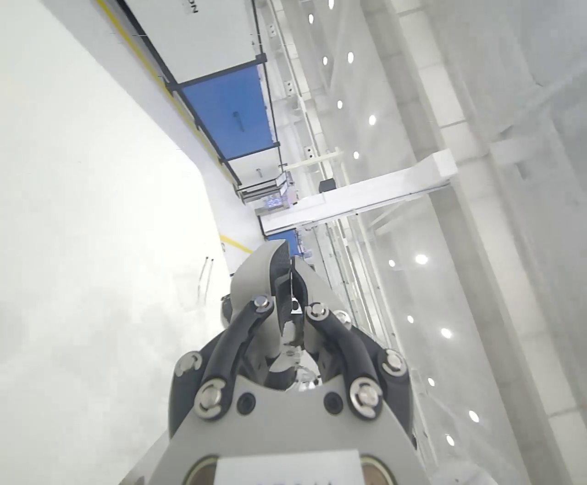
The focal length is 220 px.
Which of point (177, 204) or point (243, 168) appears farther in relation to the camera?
point (243, 168)

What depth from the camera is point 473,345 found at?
2.61m

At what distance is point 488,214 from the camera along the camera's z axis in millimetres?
2064

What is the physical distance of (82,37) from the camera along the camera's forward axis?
3.345ft

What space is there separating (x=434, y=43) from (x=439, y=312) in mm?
3395

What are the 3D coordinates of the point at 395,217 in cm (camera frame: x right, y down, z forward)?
(186.4, -61.7, 352.2)

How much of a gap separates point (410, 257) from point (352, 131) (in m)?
2.50

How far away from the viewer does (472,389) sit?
2764mm

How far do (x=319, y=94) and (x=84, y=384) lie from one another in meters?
5.74

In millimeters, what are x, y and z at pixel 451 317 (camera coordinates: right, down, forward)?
(2314, 866, 2868)

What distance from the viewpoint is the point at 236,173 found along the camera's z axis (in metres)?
3.45

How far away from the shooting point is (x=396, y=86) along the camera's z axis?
2.79 meters

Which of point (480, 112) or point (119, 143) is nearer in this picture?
point (119, 143)

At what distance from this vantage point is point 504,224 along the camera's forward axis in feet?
6.67

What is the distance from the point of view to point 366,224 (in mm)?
4456

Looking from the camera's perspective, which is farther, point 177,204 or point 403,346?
point 403,346

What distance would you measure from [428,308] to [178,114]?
415.9 centimetres
